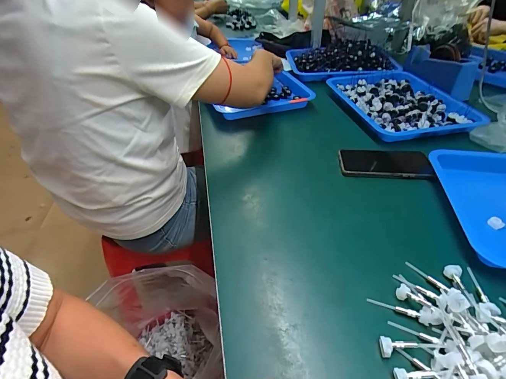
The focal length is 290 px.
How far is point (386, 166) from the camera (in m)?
0.550
